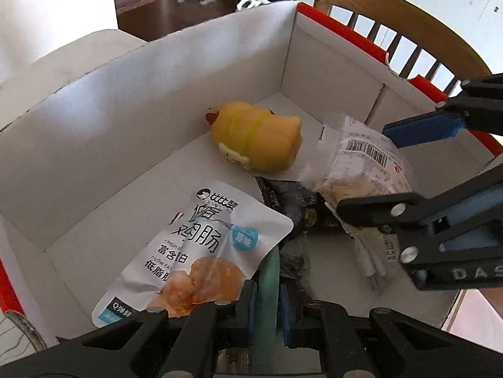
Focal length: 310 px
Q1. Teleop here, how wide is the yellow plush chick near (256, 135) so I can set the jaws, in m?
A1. 0.048 meters

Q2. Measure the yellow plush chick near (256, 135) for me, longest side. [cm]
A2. 7.1 centimeters

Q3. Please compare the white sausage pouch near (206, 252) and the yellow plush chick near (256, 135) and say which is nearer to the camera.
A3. the white sausage pouch

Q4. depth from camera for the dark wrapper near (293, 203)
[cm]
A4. 20.6 centimeters

